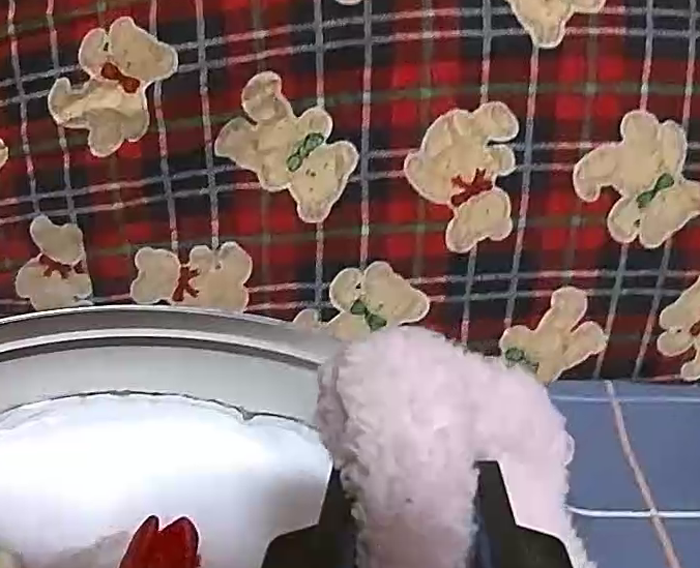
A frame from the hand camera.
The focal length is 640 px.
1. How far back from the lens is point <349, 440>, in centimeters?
10.8 centimeters
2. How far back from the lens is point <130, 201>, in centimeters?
33.7 centimeters
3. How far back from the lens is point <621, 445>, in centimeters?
29.8 centimeters
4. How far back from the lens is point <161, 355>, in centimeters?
27.9 centimeters
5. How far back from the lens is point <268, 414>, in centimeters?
27.9 centimeters
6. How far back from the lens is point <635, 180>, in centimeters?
31.0 centimeters
